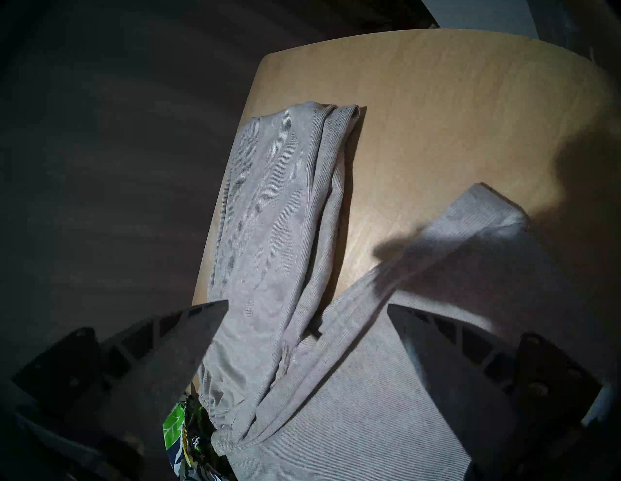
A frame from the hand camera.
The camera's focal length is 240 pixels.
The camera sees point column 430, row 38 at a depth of 6.2 in.
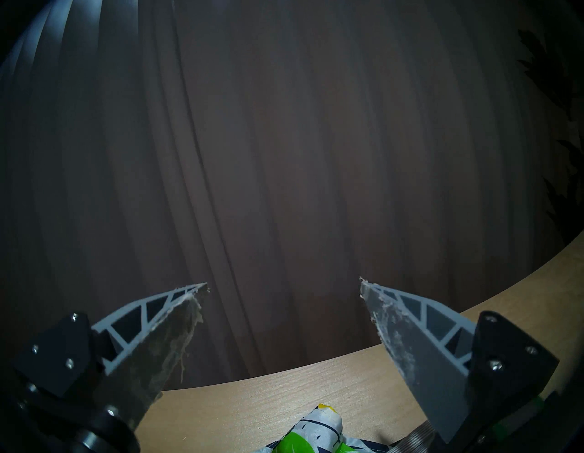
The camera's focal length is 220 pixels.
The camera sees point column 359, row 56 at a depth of 28.0 in.
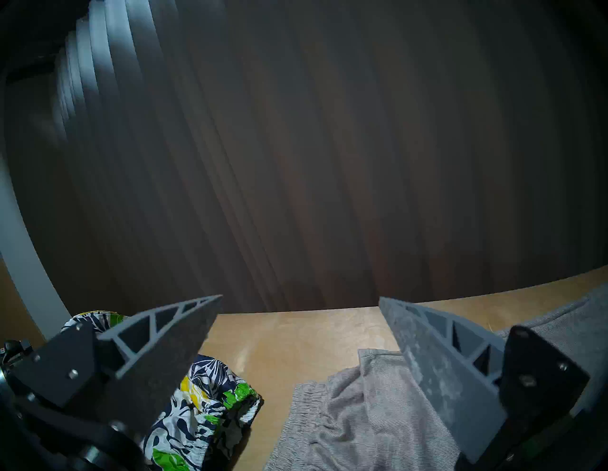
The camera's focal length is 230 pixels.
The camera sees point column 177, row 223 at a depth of 50.8 in.
